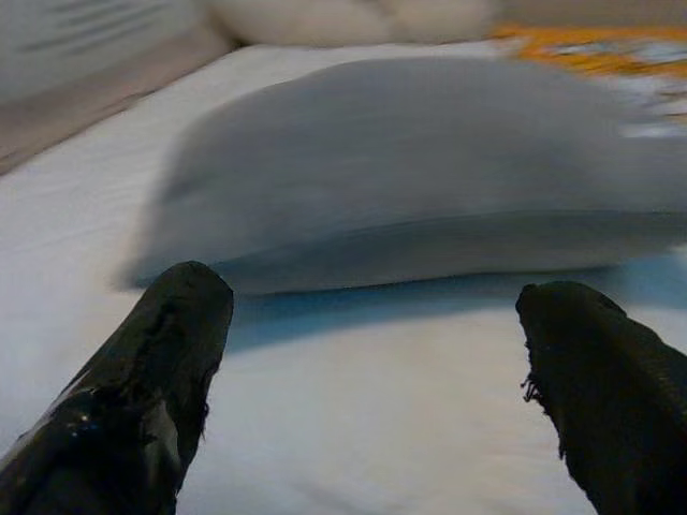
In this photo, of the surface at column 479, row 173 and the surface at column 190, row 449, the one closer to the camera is the surface at column 190, row 449.
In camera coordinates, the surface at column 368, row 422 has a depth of 27.1 cm.
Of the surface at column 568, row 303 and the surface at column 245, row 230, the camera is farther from the surface at column 245, row 230.
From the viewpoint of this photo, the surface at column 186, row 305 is 8.0 cm away.
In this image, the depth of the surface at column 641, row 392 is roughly 6.3 cm.
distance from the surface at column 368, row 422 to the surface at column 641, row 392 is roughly 22.7 cm
